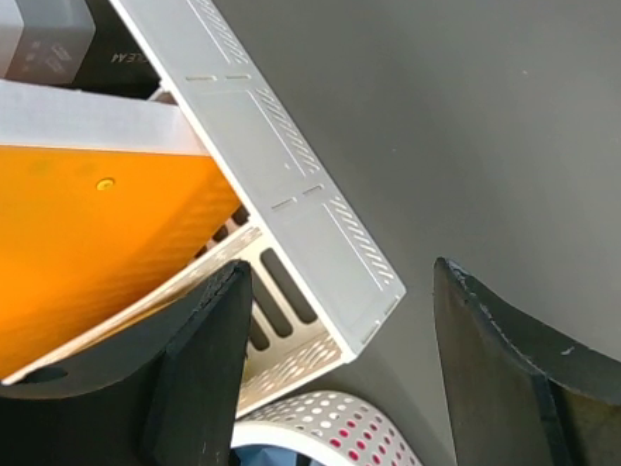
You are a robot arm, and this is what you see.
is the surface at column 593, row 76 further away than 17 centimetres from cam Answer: Yes.
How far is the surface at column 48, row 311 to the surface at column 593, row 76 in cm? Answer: ~33.3 centimetres.
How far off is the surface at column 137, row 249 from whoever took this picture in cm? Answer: ~33.5 centimetres.
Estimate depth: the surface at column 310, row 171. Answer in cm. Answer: ~33.0 centimetres.
